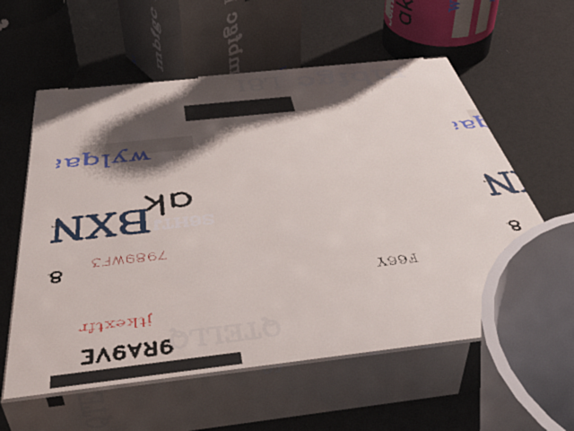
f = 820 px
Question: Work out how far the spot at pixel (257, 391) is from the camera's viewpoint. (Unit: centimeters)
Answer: 26.5 cm

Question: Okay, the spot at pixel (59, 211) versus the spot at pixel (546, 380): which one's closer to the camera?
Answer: the spot at pixel (546, 380)

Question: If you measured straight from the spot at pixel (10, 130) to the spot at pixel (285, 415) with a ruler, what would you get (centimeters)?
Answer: 21.3 cm

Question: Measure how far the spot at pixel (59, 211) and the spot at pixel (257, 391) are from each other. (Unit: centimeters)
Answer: 10.8 cm

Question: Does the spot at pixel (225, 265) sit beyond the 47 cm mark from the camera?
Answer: no

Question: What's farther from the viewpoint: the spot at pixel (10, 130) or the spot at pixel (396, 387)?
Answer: the spot at pixel (10, 130)

